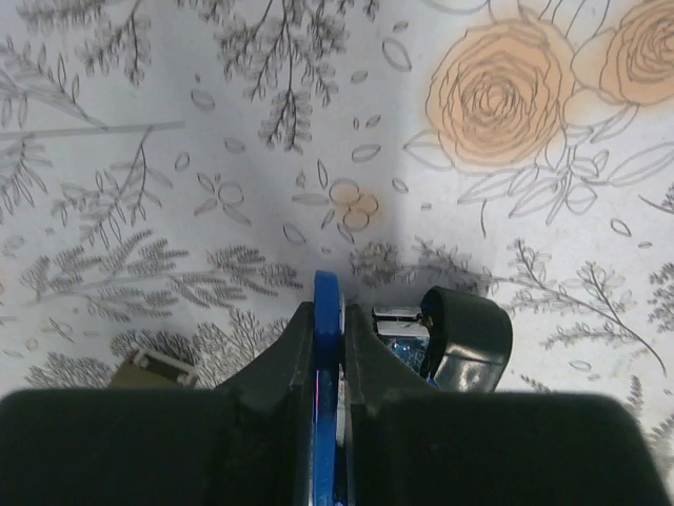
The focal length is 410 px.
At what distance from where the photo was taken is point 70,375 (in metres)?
0.180

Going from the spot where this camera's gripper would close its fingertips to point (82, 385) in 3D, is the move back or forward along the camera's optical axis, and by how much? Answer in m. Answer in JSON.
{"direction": "forward", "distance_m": 0.033}

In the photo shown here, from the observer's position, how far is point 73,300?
15.8 centimetres

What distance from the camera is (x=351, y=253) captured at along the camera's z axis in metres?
0.140

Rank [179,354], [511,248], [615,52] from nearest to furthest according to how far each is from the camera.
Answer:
[615,52] → [511,248] → [179,354]

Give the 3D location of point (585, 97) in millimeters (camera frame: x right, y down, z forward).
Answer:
(68, -44, 111)

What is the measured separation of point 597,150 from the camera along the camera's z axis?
118 millimetres

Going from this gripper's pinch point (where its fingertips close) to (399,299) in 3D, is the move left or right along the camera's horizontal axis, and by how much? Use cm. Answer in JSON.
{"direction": "right", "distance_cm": 2.6}

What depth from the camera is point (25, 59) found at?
116 millimetres

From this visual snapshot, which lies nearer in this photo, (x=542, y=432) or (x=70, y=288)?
(x=542, y=432)

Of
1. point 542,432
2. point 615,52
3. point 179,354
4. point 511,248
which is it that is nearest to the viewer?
point 542,432

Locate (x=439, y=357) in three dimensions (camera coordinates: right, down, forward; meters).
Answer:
(0.031, 0.030, 0.125)

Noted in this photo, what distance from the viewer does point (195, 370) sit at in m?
0.167

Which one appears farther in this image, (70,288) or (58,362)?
(58,362)

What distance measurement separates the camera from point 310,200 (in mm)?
132

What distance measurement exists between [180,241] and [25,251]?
60mm

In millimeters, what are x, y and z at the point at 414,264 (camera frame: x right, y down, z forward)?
(26, 2, 141)

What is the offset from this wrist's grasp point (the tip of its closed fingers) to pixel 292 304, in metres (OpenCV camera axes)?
(-0.014, -0.002, 0.003)

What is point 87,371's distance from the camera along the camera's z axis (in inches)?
6.99

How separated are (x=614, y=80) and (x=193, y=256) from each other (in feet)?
0.456

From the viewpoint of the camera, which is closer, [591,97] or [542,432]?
[542,432]

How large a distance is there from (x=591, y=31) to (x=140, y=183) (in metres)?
0.137

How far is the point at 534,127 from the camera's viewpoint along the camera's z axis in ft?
0.381

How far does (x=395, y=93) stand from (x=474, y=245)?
5.5 cm

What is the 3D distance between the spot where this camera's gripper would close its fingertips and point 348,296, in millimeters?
8

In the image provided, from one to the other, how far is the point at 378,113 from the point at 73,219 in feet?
0.360
